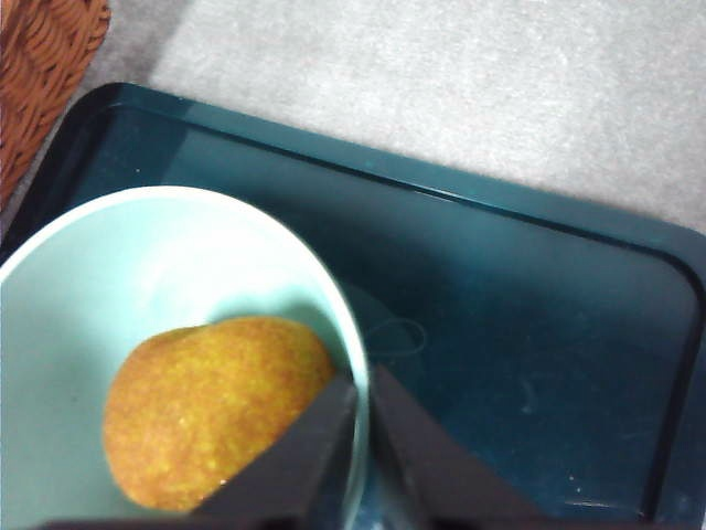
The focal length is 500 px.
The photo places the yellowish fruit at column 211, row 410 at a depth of 12.4 centimetres.
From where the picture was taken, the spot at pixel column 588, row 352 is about 15.7 centimetres away.
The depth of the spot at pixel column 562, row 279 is 16.4 centimetres.
